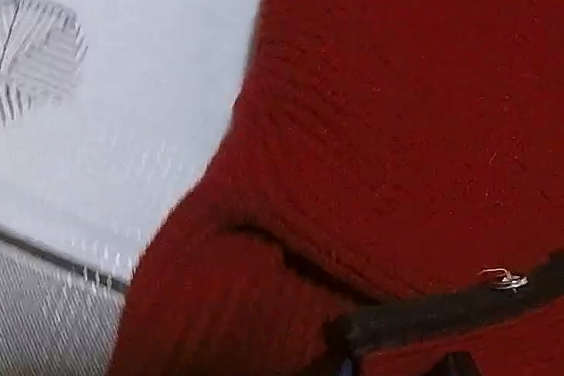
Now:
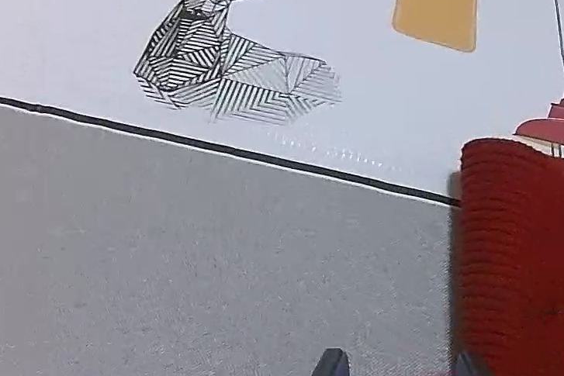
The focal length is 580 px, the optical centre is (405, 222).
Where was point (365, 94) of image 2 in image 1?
[116, 87]
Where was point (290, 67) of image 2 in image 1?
[19, 24]
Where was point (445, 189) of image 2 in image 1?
hidden
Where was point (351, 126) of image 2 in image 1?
[72, 153]
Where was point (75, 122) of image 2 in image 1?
out of view
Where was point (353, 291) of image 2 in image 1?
out of view
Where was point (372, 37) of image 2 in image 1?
out of view
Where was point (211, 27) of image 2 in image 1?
out of view
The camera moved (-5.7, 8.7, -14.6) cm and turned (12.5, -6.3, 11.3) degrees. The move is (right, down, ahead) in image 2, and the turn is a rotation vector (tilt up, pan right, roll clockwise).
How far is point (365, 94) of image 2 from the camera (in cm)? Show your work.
Match in image 1: (116, 87)
Lens distortion: too large to triangulate
Estimated depth: about 33.4 cm
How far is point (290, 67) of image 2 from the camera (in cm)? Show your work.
Match in image 1: (19, 24)
Lens distortion: too large to triangulate
Estimated depth: about 33.3 cm
